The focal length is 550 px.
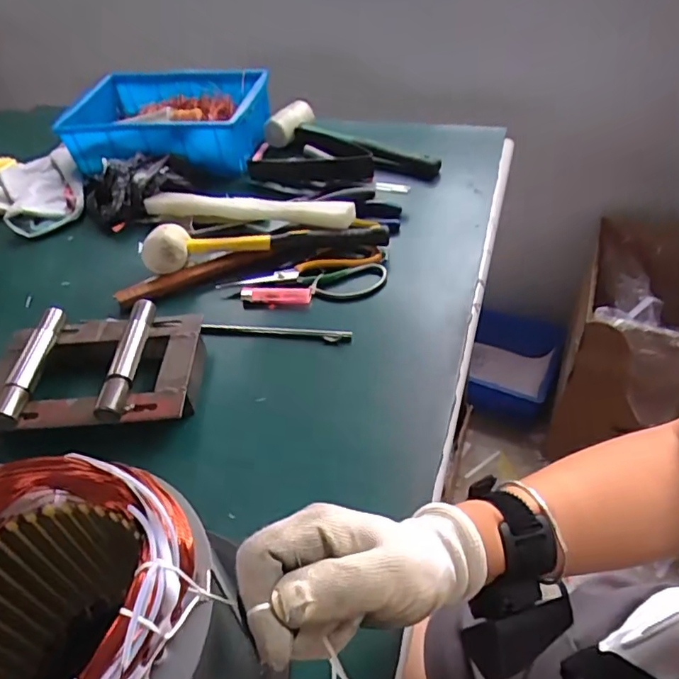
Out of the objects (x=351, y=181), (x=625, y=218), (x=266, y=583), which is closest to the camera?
(x=266, y=583)

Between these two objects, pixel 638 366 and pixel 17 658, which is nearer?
pixel 17 658

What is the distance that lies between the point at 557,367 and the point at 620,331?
1.029ft

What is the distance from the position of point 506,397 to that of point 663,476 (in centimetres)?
100.2

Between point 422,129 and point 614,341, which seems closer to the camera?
point 422,129

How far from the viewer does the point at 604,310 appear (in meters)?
1.00

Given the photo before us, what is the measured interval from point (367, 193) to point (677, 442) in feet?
1.58

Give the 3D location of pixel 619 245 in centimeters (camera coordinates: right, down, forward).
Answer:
(61.4, -20.6, 119.7)

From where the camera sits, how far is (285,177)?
795 millimetres

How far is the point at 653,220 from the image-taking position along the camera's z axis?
3.977 ft

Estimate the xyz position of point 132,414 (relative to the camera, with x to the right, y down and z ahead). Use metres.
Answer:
(-0.179, 0.065, 0.473)

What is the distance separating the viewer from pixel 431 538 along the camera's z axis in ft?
0.95

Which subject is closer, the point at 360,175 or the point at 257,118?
the point at 360,175

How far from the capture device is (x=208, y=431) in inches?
19.87

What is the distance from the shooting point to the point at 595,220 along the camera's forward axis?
4.818 feet

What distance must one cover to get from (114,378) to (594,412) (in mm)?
997

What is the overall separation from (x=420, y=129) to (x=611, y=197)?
31.87 inches

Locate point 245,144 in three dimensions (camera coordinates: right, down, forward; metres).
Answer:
(-0.146, -0.303, 0.849)

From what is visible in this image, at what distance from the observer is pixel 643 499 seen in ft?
1.18

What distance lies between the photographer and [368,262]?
64.5 cm

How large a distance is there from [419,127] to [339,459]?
619 millimetres

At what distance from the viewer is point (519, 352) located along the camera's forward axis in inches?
59.66

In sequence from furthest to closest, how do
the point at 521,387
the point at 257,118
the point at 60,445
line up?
the point at 521,387, the point at 257,118, the point at 60,445
